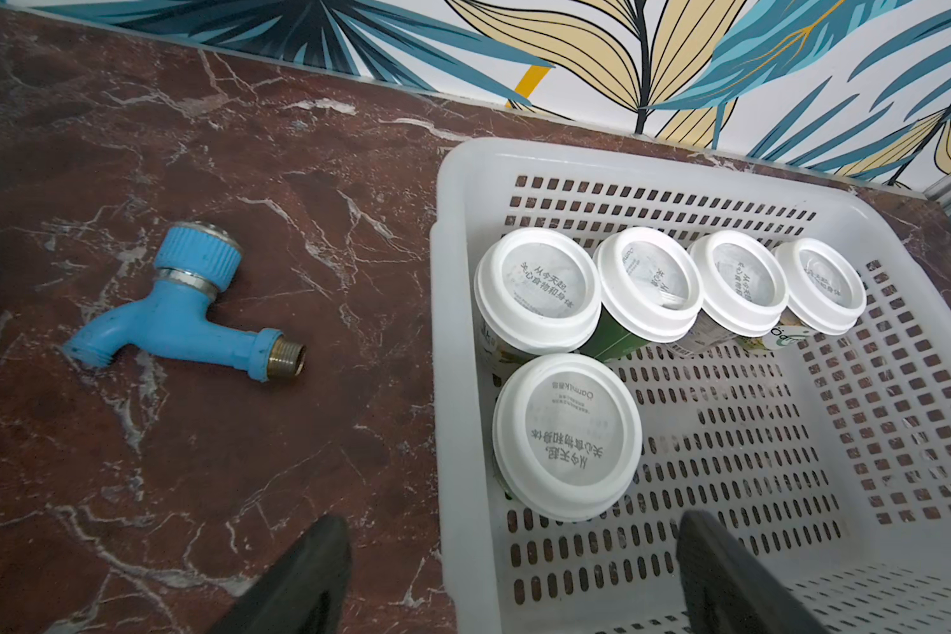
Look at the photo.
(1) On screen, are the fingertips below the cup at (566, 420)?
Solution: Yes.
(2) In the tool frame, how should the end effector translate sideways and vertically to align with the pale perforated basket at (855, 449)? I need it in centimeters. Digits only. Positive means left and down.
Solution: -25.9, 16.1
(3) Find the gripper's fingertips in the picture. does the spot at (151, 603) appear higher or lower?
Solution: Lower.
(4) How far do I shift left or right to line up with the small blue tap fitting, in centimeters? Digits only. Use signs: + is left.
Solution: 18.4
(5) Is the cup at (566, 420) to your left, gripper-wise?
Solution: No.
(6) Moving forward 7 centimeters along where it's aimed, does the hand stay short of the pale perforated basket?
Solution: Yes.
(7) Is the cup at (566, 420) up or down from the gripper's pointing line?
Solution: down
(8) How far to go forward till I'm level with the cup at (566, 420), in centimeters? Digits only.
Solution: 9.6
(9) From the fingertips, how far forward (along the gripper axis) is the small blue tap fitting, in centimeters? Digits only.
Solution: 13.1
